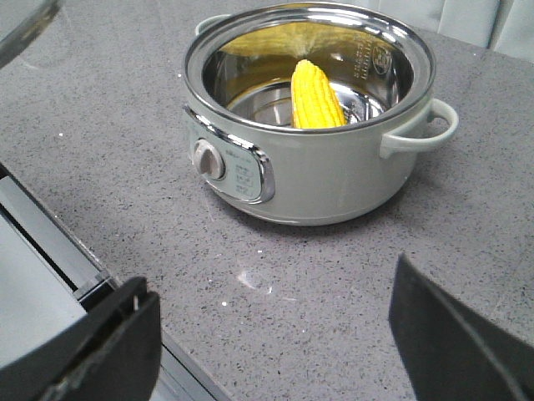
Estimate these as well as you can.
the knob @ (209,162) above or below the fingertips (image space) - Above
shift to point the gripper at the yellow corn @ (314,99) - 4.5 cm right; 1.1 cm up
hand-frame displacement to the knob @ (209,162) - 5.5 cm left; 3.6 cm down; 26.0 cm forward
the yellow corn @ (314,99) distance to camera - 41.7 cm
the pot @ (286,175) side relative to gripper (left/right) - Right
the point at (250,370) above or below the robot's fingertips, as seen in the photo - Below
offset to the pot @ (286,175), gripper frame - 1.4 cm right; 3.8 cm down; 23.2 cm forward
